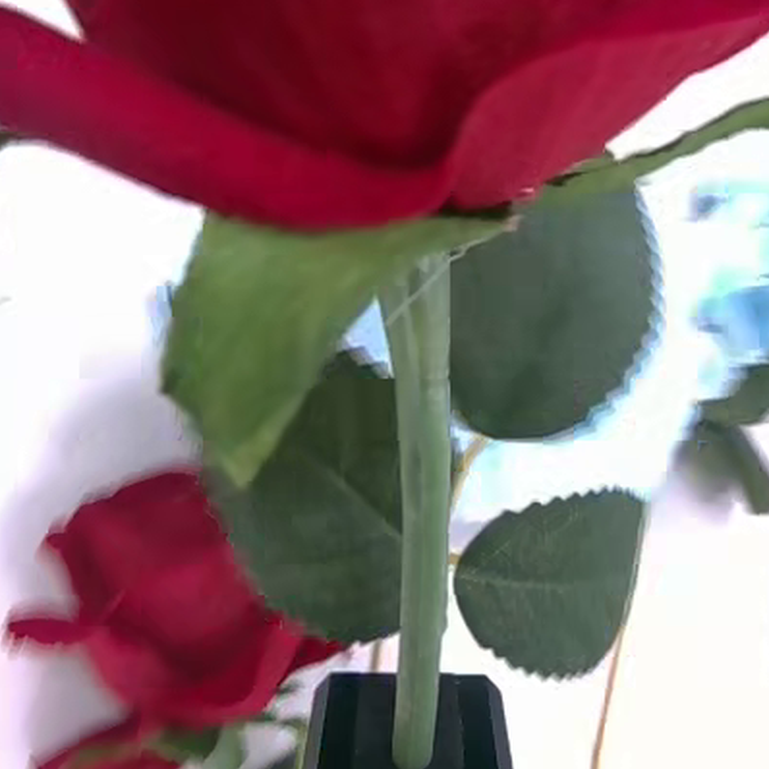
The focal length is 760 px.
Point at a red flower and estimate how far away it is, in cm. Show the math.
Location: (159, 601)
Edges: (49, 535), (201, 728)
Size in the image = √((201 − 49)² + (728 − 535)²) = 246 px
True size ≈ 5.8 cm
Distance = focal length × true size / size in the image = 760 × 5.8 / 246 = 17.9 cm
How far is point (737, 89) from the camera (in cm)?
49.2
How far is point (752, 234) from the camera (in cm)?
31.6
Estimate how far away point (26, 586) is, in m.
0.203
